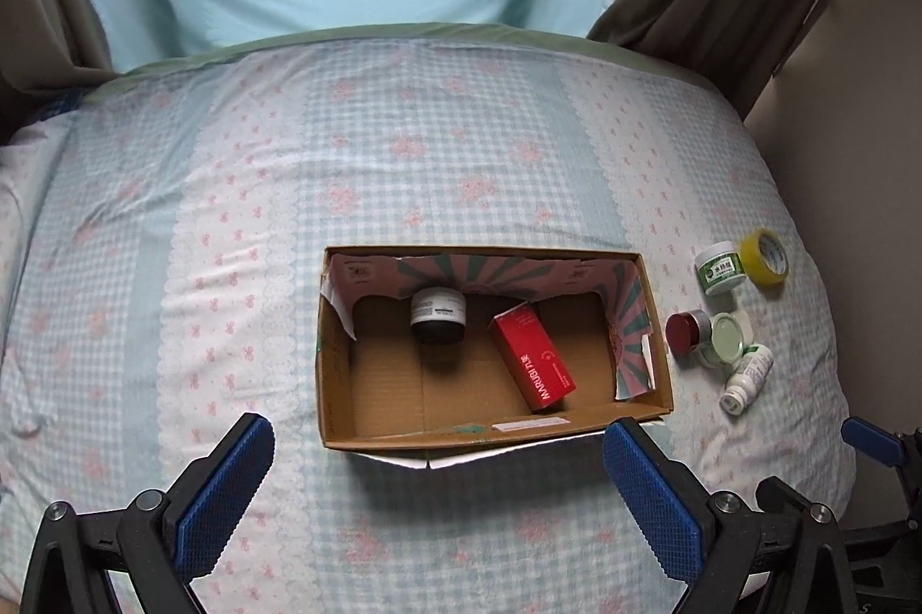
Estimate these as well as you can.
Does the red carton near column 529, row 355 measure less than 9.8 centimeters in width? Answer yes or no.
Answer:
Yes.
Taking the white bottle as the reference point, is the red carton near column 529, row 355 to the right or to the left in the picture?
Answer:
Left.
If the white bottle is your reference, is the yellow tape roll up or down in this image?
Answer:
Up.
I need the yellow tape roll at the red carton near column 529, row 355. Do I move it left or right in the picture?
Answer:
Left.
